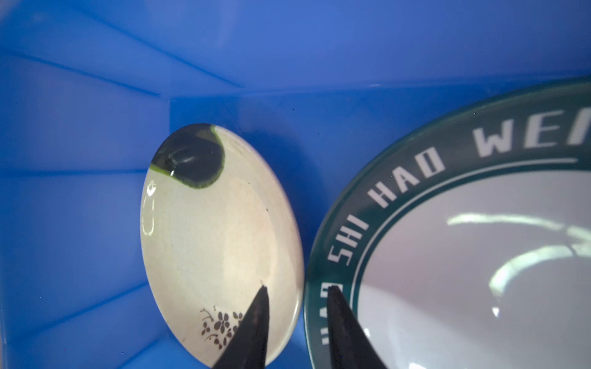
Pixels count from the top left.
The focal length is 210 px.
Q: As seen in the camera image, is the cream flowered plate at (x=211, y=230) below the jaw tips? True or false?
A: false
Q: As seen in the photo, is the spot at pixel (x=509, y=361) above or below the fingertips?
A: below
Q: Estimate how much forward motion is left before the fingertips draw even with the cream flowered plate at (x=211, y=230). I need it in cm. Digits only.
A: 6.0
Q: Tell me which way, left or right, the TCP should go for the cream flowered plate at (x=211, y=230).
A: left
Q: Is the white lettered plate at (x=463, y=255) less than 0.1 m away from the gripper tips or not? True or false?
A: true
